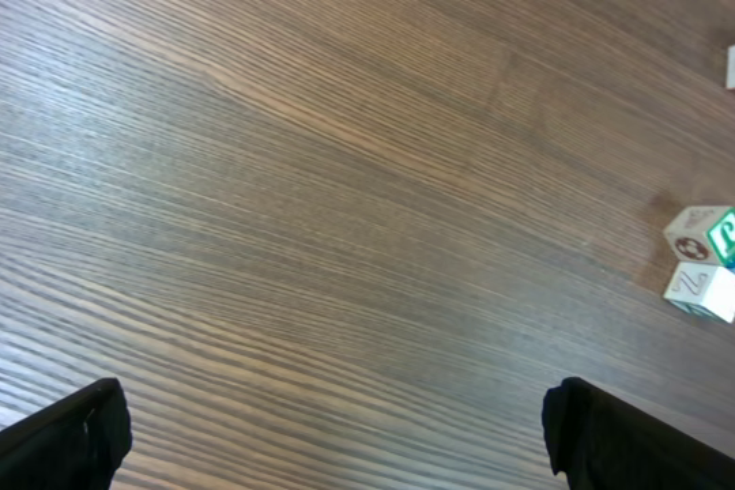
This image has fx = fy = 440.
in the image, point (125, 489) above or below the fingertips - below
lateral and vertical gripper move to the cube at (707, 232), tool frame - right by 240mm and down by 47mm
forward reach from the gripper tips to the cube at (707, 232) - 193mm
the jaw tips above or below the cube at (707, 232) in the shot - below
